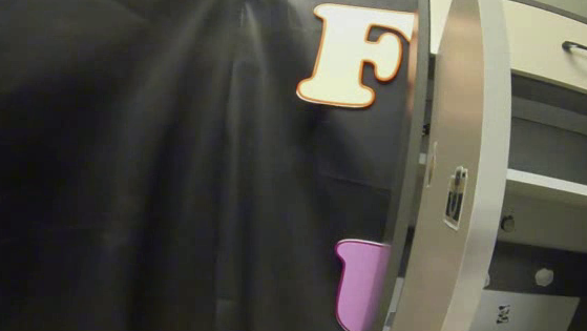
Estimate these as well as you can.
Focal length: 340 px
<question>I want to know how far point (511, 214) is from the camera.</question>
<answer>62.1 cm.</answer>
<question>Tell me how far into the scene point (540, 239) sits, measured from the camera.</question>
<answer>58.9 cm.</answer>
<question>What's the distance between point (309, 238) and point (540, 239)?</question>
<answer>54.1 cm.</answer>
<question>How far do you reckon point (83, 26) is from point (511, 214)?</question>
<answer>89.8 cm.</answer>
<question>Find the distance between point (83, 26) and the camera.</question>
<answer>39.4 cm.</answer>
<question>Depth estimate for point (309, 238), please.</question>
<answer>73.9 cm.</answer>
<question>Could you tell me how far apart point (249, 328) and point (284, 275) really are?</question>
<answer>21.2 cm.</answer>
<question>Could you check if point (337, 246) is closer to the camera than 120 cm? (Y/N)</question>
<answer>Y.</answer>
